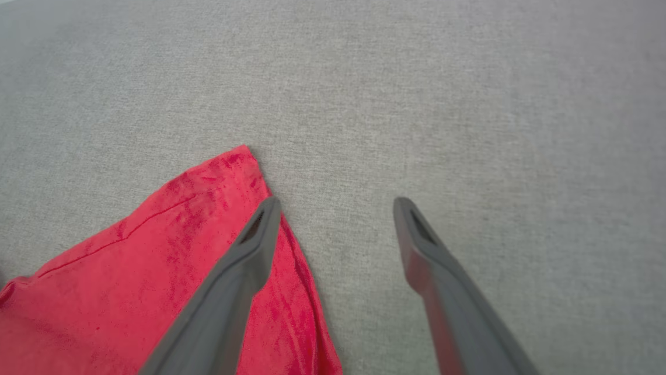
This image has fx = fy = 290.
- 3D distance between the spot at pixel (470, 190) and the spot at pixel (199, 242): 16.5 cm.
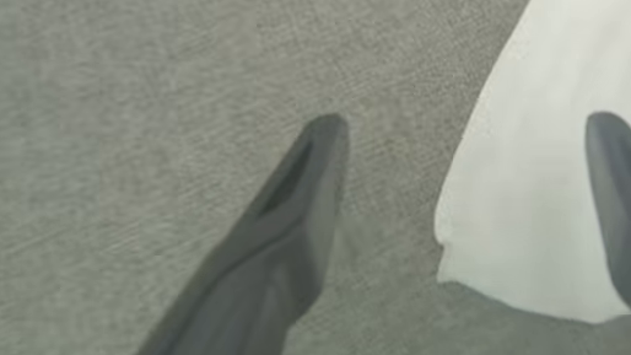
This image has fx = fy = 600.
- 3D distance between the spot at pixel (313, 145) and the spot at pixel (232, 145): 8.6 cm.
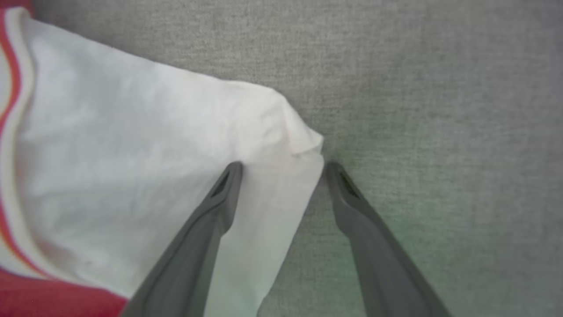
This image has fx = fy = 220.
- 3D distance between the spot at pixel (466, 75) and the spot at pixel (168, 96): 12.5 cm.
